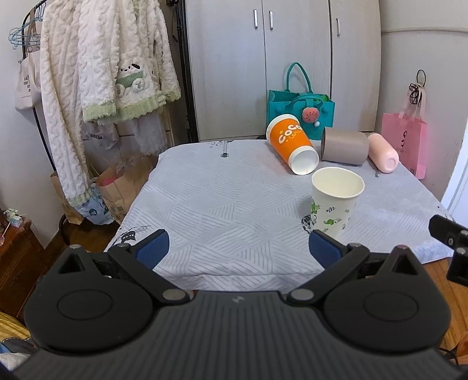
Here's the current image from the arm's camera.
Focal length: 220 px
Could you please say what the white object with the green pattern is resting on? It is resting on the table covered with a pale cloth.
Give me the range from the camera to the pink cup seen at x=382, y=155. Report lengths in centimeters. Number only. 39.5
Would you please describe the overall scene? A black gripper reaches over a cloth-covered table with several cup-like objects on it. Pale cabinet doors stand behind the table, with clothes hanging on the left and bags towards the right.
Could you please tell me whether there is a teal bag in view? Yes, there is a teal bag in view.
